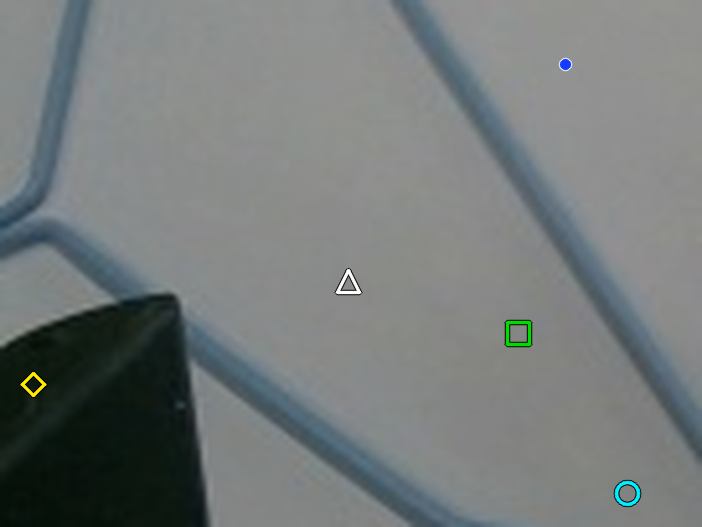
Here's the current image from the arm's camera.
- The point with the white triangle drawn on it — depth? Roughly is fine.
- 0.25 m
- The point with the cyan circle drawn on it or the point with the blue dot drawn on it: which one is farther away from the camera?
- the point with the blue dot drawn on it
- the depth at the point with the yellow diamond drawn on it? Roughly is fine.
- 0.08 m
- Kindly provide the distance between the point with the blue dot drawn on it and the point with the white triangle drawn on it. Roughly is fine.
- 0.07 m
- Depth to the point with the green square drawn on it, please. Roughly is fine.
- 0.23 m
